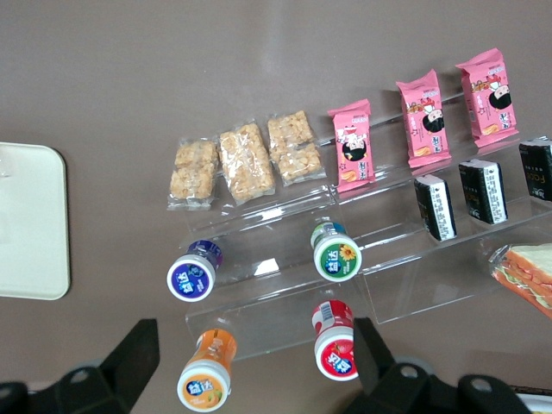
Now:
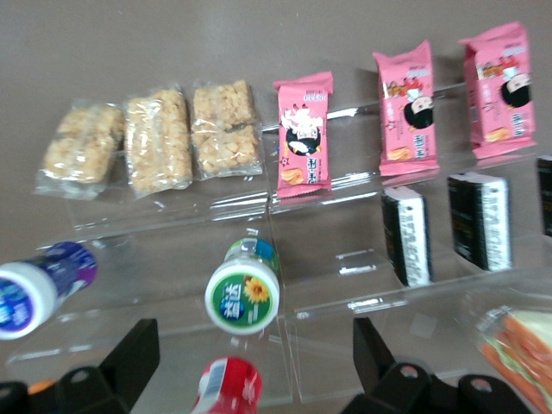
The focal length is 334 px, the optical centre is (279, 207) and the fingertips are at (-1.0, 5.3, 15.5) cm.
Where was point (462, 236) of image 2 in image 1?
[473, 203]
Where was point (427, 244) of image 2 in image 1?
[450, 211]
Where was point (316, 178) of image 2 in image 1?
[366, 175]
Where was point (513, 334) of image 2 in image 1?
[511, 260]
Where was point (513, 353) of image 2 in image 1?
[513, 272]
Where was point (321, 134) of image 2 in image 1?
[366, 145]
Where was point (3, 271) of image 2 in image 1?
[187, 259]
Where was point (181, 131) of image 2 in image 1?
[263, 153]
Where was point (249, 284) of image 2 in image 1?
[343, 249]
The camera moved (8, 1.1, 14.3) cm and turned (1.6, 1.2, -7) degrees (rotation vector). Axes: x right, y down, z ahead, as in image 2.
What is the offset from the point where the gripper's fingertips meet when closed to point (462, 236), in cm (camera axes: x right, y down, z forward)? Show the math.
Match in image 1: (473, 203)
Lens distortion: small
Without the rotation = (473, 203) rotated by (-1.6, -1.2, 7) degrees = (462, 235)
Disparity in y = 235 - 236 = -1 px, too small to triangulate
Depth by eye ≈ 29.0 cm
Right of the camera ≈ 16.1 cm
Down from the camera ≈ 2.6 cm
Offset = (right, down, depth) - fingertips = (16.1, 2.6, 29.0) - (-1.0, 5.3, 15.5) = (17.1, -2.7, 13.5) cm
Would closing now pinch that exact spot? no
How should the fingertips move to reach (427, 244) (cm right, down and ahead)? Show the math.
Match in image 1: (450, 211)
Lens distortion: small, but the shift is too small to rely on once the turn is undone
Depth by eye ≈ 26.2 cm
Right of the camera = (x - centre x) × depth / focal length = (427 - 279) × 26.2 / 334 = 11.6 cm
Down from the camera = (y - centre y) × depth / focal length = (244 - 207) × 26.2 / 334 = 2.9 cm
Offset = (right, down, depth) - fingertips = (11.6, 2.9, 26.2) - (-1.0, 5.3, 15.5) = (12.6, -2.4, 10.7) cm
Would closing now pinch that exact spot? no
